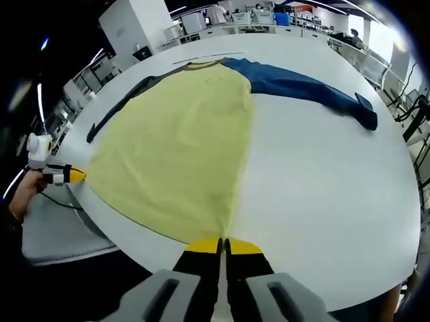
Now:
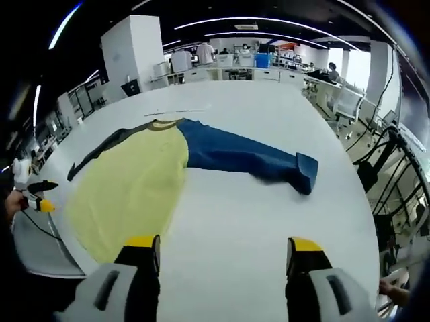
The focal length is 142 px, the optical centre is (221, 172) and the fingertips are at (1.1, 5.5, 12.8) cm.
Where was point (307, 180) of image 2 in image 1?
[374, 115]
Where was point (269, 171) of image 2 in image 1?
[339, 102]
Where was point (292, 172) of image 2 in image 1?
[359, 106]
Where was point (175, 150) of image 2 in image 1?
[229, 80]
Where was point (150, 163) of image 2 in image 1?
[200, 94]
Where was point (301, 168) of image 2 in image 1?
[365, 105]
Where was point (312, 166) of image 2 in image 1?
[371, 107]
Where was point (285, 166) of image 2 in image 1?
[351, 100]
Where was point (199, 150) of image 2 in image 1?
[262, 78]
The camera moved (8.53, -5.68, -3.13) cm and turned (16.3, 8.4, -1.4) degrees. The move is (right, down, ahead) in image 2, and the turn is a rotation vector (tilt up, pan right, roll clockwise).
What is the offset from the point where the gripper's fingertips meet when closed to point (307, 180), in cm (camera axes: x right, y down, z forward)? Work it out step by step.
Same point in image 1: (374, 115)
Lens distortion: too large to triangulate
Depth ≈ 19.9 cm
Right of the camera ≈ 13.8 cm
Down from the camera ≈ 1.3 cm
Offset = (right, down, depth) - fingertips = (13.8, 1.3, 19.9) - (1.1, 5.5, 12.8) = (12.7, -4.2, 7.1) cm
Between the fingers? no
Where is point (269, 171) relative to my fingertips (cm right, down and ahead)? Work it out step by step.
Same point in image 1: (339, 102)
Lens distortion: too large to triangulate
Depth ≈ 23.0 cm
Right of the camera ≈ 8.0 cm
Down from the camera ≈ -0.2 cm
Offset = (right, down, depth) - fingertips = (8.0, -0.2, 23.0) - (1.1, 5.5, 12.8) = (6.9, -5.7, 10.2) cm
Between the fingers? no
